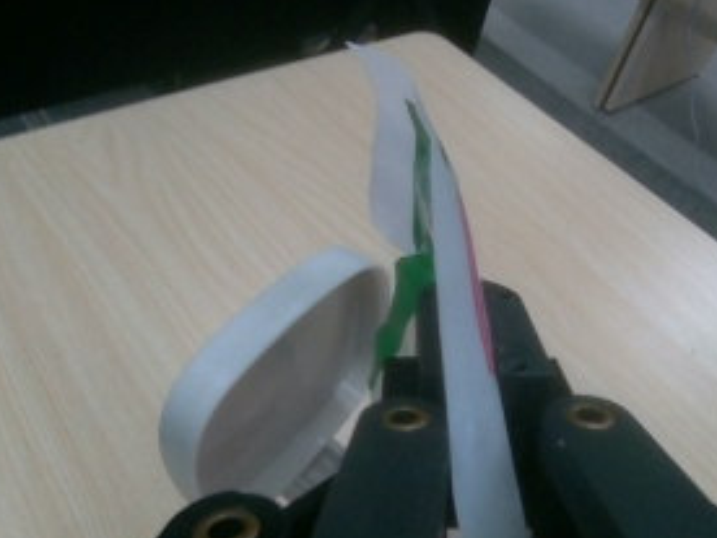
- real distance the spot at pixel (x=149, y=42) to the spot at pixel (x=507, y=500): 0.85 m
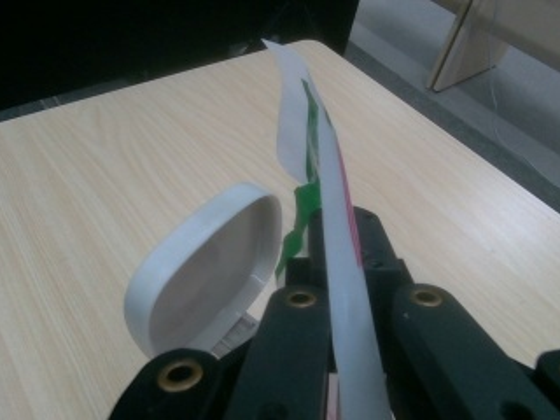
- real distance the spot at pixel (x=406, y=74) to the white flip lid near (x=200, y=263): 1.88 m
